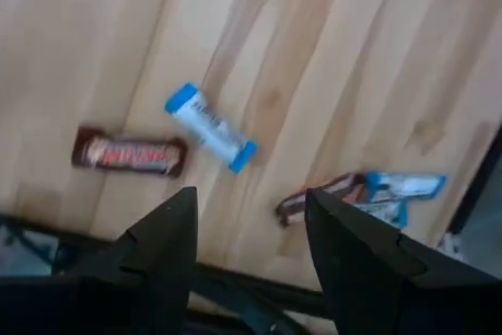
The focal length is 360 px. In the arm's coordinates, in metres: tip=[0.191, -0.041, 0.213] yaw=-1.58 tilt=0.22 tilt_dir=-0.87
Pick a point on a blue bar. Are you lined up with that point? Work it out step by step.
Blue bar: at (209, 129)
Spot straight below the gripper: (194, 116)
Offset right in the image: about 0.013 m
Offset up in the image: about -0.012 m
Image right, in the arm's axes = (cos(yaw), sin(yaw)) = (cos(-1.58), sin(-1.58)) = (-0.009, -1.000)
Image up, in the arm's axes = (-sin(yaw), cos(yaw)) = (1.000, -0.009)
Move = offset right * image right + offset up * image up = 0.013 * (-0.009, -1.000) + (-0.012) * (1.000, -0.009) = (-0.012, -0.013) m
Goal = tip + move = (0.191, -0.041) + (-0.012, -0.013) = (0.179, -0.054) m
Distance to move = sqrt((-0.012)^2 + (-0.013)^2) = 0.018 m
Lined up (within 0.02 m)? 0.018 < 0.02, so yes
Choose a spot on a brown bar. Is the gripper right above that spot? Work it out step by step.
Brown bar: at (130, 153)
Spot straight below the gripper: (194, 116)
Offset right in the image: about -0.056 m
Offset up in the image: about -0.030 m
Image right, in the arm's axes = (cos(yaw), sin(yaw)) = (cos(-1.58), sin(-1.58)) = (-0.009, -1.000)
Image up, in the arm's axes = (-sin(yaw), cos(yaw)) = (1.000, -0.009)
Move = offset right * image right + offset up * image up = -0.056 * (-0.009, -1.000) + (-0.030) * (1.000, -0.009) = (-0.029, 0.056) m
Goal = tip + move = (0.191, -0.041) + (-0.029, 0.056) = (0.162, 0.015) m
Distance to move = sqrt((-0.029)^2 + 0.056^2) = 0.063 m
Lined up (within 0.02 m)? 0.063 >= 0.02, so no
